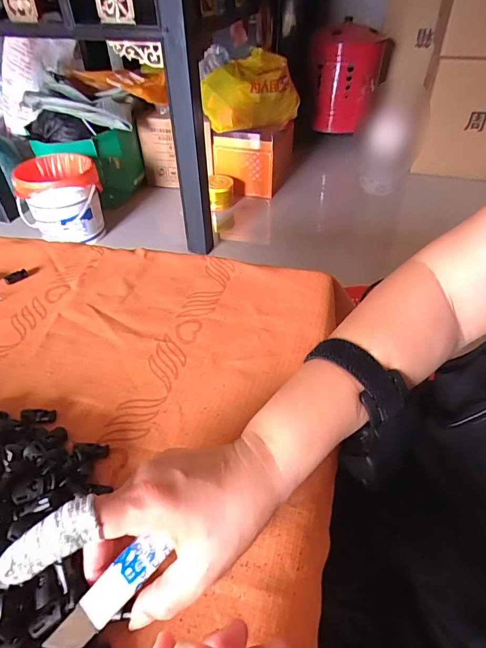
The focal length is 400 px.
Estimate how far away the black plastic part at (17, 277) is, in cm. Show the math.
Edges: (5, 281), (27, 272)
Physical size: about 3.1 cm
Size in pixels = sqrt((27 - 5)^2 + (281 - 272)^2) = 24 px
Distance from the camera = focal length * physical size / size in pixels = 400 * 3.1 / 24 = 51.7 cm
